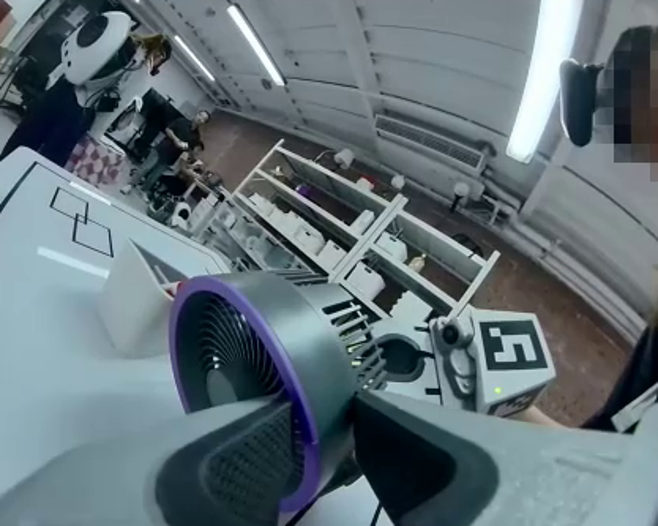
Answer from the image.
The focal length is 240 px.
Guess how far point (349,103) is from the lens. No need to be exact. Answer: Approximately 116 inches
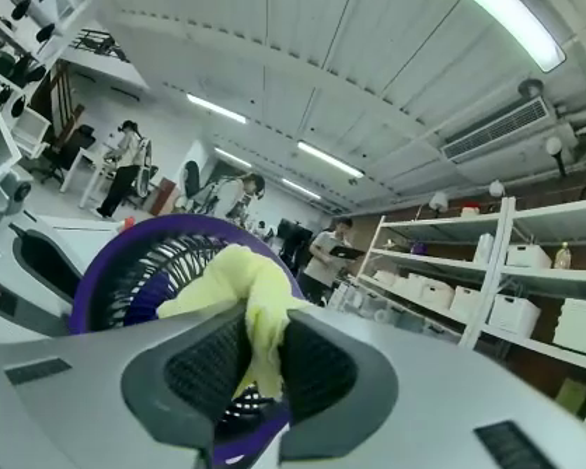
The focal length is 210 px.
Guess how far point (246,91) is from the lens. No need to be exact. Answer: Approximately 115 inches
